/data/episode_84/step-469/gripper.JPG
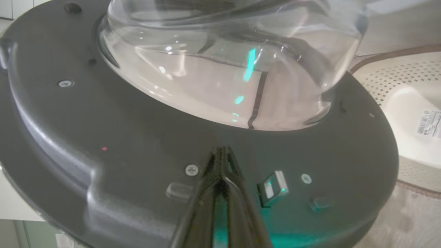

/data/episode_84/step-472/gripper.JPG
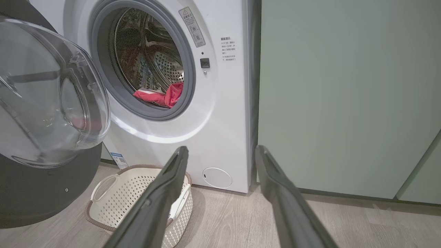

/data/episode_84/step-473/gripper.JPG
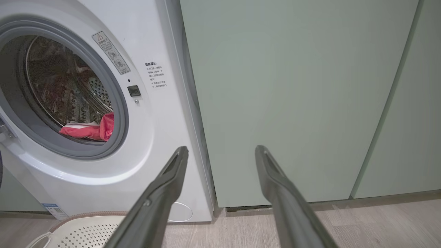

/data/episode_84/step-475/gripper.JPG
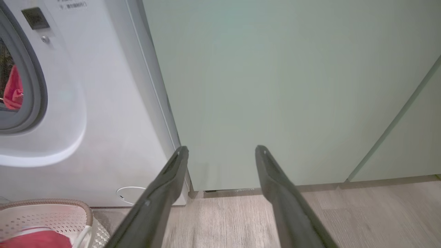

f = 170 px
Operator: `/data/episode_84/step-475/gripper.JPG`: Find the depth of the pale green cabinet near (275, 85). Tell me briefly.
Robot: The pale green cabinet near (275, 85) has a depth from the camera of 26.0 cm.
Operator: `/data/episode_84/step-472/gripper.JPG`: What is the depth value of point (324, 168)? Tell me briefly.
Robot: Along the camera's viewing axis, point (324, 168) is 50.7 cm out.
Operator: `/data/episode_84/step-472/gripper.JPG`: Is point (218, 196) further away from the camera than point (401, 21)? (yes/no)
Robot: Yes
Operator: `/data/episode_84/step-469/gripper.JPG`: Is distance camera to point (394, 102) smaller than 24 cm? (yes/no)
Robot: No
